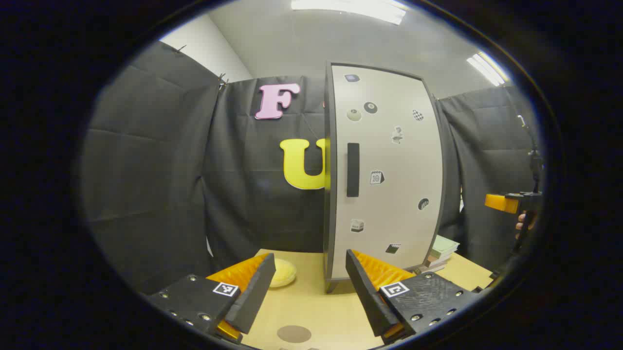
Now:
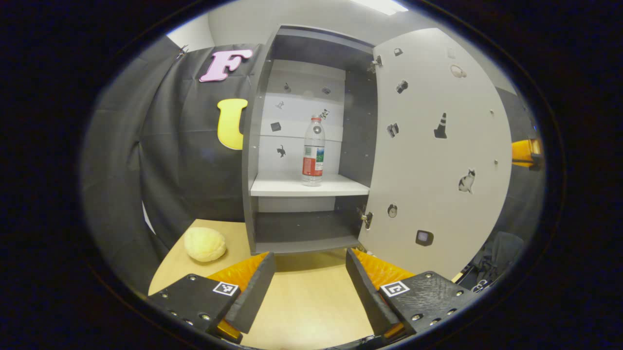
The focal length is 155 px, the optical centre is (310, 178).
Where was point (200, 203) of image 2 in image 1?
[267, 235]
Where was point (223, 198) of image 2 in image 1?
[290, 232]
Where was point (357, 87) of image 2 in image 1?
hidden
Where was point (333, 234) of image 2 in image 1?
hidden
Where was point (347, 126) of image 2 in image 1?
hidden
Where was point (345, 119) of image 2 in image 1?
hidden
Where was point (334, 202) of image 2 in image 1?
hidden
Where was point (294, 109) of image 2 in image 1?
hidden
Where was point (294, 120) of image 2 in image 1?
hidden
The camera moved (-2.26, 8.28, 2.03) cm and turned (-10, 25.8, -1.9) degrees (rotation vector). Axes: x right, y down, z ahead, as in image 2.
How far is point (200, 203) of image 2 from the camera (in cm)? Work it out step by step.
In image 1: (267, 235)
Lens distortion: too large to triangulate
Estimated depth ≈ 71.0 cm
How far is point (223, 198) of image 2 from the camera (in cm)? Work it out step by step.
In image 1: (290, 232)
Lens distortion: too large to triangulate
Estimated depth ≈ 75.4 cm
